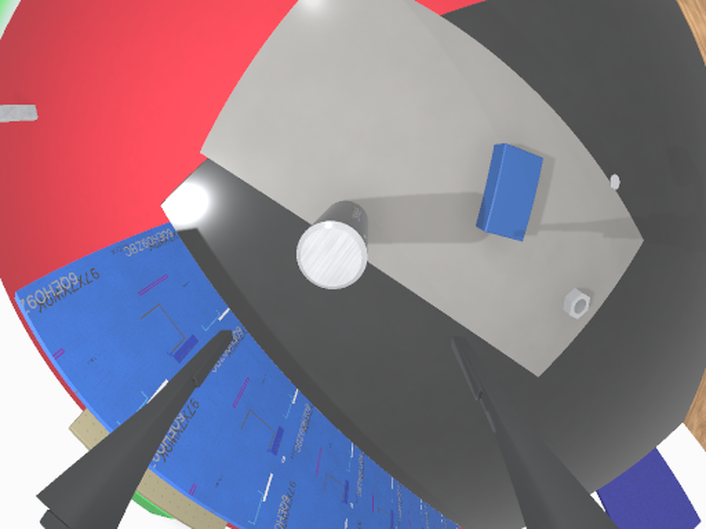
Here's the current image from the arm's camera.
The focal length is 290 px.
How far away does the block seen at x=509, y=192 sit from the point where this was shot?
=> about 27.5 centimetres
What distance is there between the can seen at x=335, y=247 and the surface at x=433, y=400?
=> about 35.2 centimetres
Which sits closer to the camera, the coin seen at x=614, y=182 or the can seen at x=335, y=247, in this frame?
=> the can
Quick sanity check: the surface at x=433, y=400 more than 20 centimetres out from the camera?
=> yes
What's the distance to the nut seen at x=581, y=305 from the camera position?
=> about 33.8 centimetres
